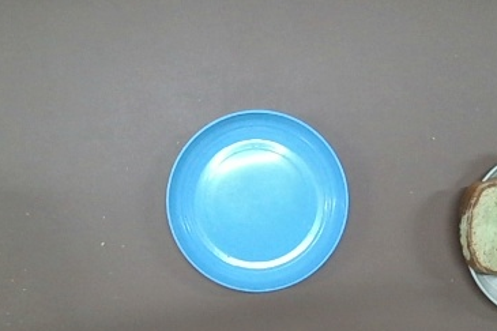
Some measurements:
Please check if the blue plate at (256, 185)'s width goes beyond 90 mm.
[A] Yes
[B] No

A

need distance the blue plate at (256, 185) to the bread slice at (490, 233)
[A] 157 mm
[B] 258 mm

B

